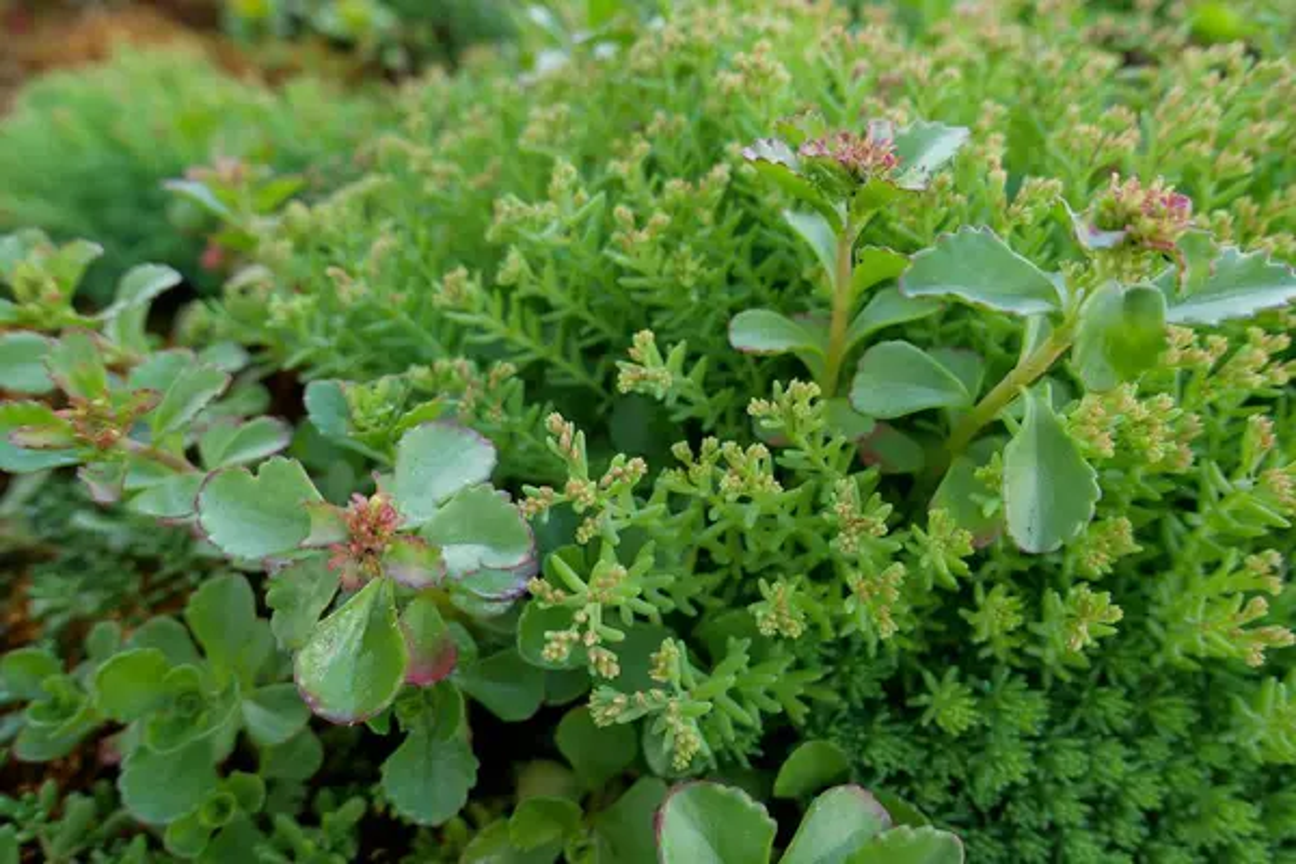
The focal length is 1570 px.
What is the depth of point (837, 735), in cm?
28.3
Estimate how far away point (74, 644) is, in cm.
34.5
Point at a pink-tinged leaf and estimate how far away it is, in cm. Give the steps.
Pixel: (355, 657)
Endpoints: (327, 718), (389, 579)
Size in the image = sqrt((389 - 327)^2 + (718 - 579)^2) = 152 px
Actual size: about 2.4 cm
Distance = focal length * actual size / size in the image = 1570 * 2.4 / 152 = 24.8 cm
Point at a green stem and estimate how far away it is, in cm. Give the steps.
Pixel: (839, 309)
Endpoints: (830, 396), (847, 221)
Size in the image = sqrt((847 - 830)^2 + (396 - 221)^2) = 176 px
Actual size: about 3.1 cm
Distance = focal length * actual size / size in the image = 1570 * 3.1 / 176 = 27.7 cm
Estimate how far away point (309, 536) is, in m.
0.249
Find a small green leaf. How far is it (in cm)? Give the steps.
Pixel: (1046, 480)
Endpoints: (1040, 389), (1050, 551)
Size in the image = sqrt((1050 - 1040)^2 + (551 - 389)^2) = 162 px
Actual size: about 2.6 cm
Distance = focal length * actual size / size in the image = 1570 * 2.6 / 162 = 25.2 cm
